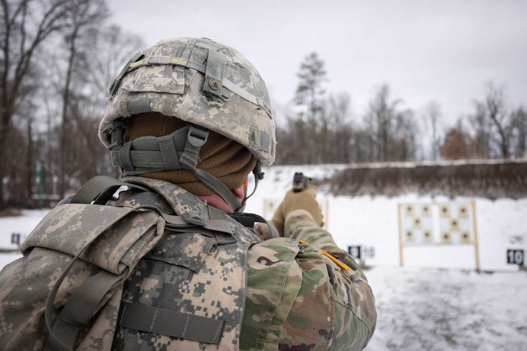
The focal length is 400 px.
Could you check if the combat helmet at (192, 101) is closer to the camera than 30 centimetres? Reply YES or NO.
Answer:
NO.
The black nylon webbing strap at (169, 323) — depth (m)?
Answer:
0.456 metres.
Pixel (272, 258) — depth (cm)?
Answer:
51.4 centimetres.
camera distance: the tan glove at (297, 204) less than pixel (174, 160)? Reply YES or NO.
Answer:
NO.
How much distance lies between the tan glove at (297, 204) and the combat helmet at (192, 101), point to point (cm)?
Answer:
42.1 centimetres.
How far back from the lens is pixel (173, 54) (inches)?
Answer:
25.6 inches.
